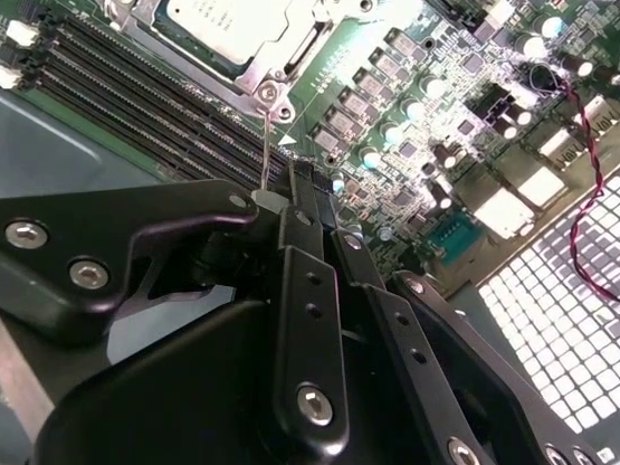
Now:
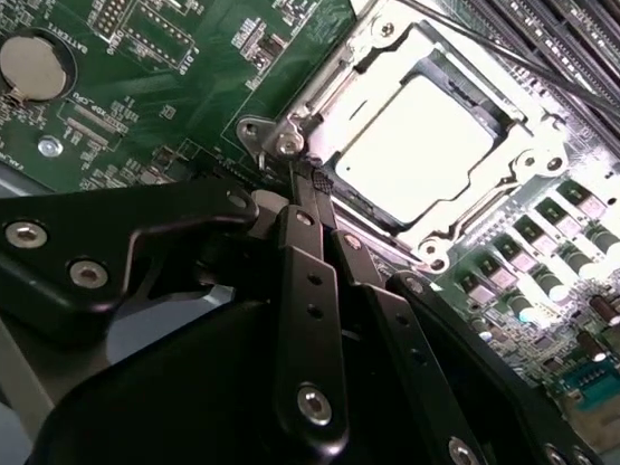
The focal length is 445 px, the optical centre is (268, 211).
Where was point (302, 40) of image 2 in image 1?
out of view
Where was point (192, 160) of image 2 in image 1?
[52, 14]
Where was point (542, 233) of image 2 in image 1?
[365, 73]
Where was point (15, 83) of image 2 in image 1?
out of view
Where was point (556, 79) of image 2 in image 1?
out of view
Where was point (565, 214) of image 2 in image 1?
[382, 53]
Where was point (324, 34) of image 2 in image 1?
out of view
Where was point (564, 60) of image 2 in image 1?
out of view
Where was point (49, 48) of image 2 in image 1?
out of view
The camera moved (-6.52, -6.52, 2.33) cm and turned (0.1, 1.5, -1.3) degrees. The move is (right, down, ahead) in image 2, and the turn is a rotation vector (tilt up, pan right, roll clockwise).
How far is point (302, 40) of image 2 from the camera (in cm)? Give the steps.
Match in image 1: out of view, so can't triangulate
Depth by eye ≈ 13.6 cm
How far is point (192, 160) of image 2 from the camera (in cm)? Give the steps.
Match in image 1: (52, 14)
Lens distortion: small
Corrected for the turn = (52, 14) rotated by (-0.1, -1.5, 1.3) degrees = (42, 7)
Disparity in y = 7 - 160 = -153 px
Pixels from centre = 7 - 211 = -204 px
Depth = (focal length × move down - pixels from centre × move ahead) / disparity = (445 × (-6.52) - (-204) × 2.33) / (-153) = (-2901.4 - (-475.32)) / (-153) = -2426.08 / (-153) = 15.9 cm
